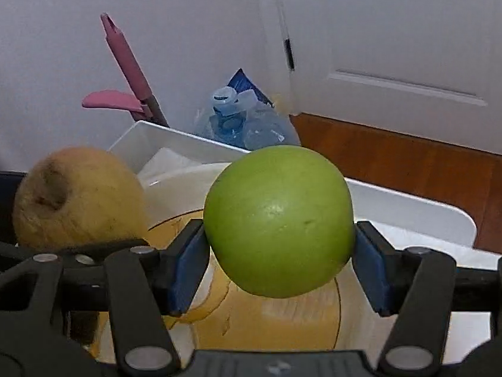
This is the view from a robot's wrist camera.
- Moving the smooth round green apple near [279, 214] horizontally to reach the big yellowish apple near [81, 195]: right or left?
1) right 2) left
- 2
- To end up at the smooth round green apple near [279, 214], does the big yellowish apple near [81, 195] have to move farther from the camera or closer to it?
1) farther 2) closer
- 2
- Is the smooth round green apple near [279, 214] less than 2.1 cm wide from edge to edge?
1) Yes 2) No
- 2
